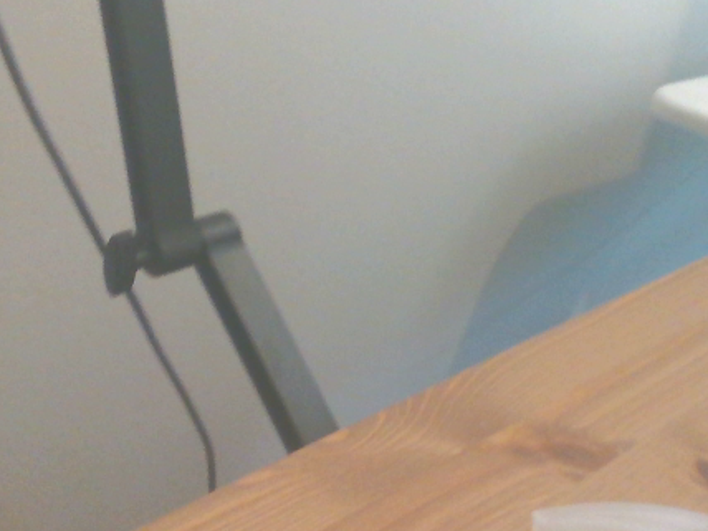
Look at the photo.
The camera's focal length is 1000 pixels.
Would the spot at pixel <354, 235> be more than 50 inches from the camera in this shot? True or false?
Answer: False
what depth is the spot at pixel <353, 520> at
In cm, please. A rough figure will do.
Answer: About 40 centimetres.
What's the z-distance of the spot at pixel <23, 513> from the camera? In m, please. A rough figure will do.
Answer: Depth: 0.73 metres.
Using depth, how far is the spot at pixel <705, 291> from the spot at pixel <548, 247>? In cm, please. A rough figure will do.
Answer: 46 centimetres or so.
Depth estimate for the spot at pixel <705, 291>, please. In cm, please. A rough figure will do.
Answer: The spot at pixel <705, 291> sits about 61 centimetres away.
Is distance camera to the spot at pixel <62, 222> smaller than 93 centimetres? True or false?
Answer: True
